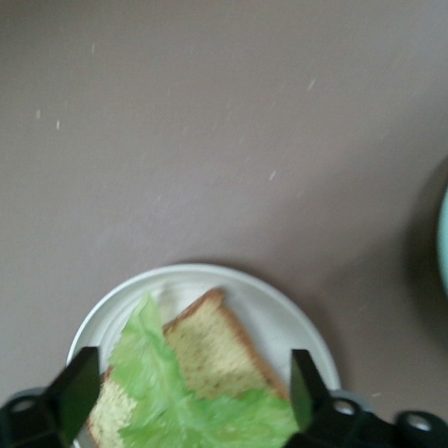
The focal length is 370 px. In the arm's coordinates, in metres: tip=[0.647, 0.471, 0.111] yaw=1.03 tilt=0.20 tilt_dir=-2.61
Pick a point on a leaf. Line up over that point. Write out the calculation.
Leaf: pixel (191, 406)
Spot straight below the gripper: (229, 309)
Offset right in the image ≈ -0.022 m
Offset up in the image ≈ -0.059 m
Image right, in the arm's axes = (cos(yaw), sin(yaw)) = (cos(1.03), sin(1.03)) = (0.515, 0.857)
Image up, in the arm's axes = (-sin(yaw), cos(yaw)) = (-0.857, 0.515)
Move = offset right · image right + offset up · image up = -0.022 · (0.515, 0.857) + (-0.059) · (-0.857, 0.515) = (0.039, -0.049) m
Goal = tip + move = (0.647, 0.471) + (0.039, -0.049) = (0.686, 0.422) m
Distance to move = √(0.039² + (-0.049)²) = 0.063 m
Lined up already (within 0.02 m)? 0.063 ≥ 0.02, so no
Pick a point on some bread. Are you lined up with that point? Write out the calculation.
Bread: pixel (211, 347)
Spot straight below the gripper: (229, 309)
Offset right in the image ≈ -0.012 m
Offset up in the image ≈ -0.026 m
Image right, in the arm's axes = (cos(yaw), sin(yaw)) = (cos(1.03), sin(1.03)) = (0.515, 0.857)
Image up, in the arm's axes = (-sin(yaw), cos(yaw)) = (-0.857, 0.515)
Move = offset right · image right + offset up · image up = -0.012 · (0.515, 0.857) + (-0.026) · (-0.857, 0.515) = (0.016, -0.024) m
Goal = tip + move = (0.647, 0.471) + (0.016, -0.024) = (0.663, 0.447) m
Distance to move = √(0.016² + (-0.024)²) = 0.029 m
Lined up (within 0.02 m)? 0.029 ≥ 0.02, so no
